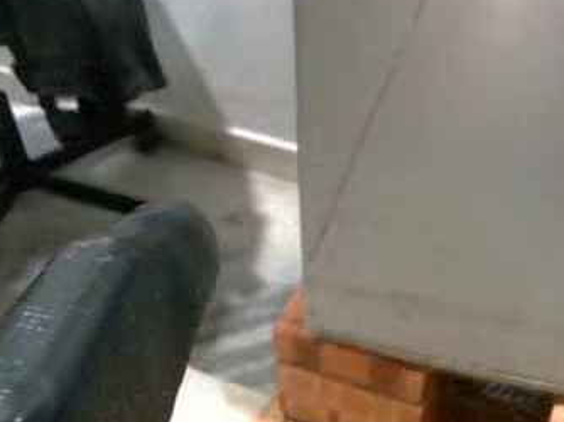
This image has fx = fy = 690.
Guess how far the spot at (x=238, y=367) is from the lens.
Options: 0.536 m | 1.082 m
1.082 m
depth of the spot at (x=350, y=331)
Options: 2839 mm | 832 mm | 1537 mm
832 mm
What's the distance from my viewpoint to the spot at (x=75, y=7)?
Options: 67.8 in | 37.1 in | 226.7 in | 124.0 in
37.1 in
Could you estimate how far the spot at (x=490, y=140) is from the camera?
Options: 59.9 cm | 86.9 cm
59.9 cm
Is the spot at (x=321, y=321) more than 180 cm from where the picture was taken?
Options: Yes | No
No
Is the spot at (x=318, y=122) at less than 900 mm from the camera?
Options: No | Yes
Yes
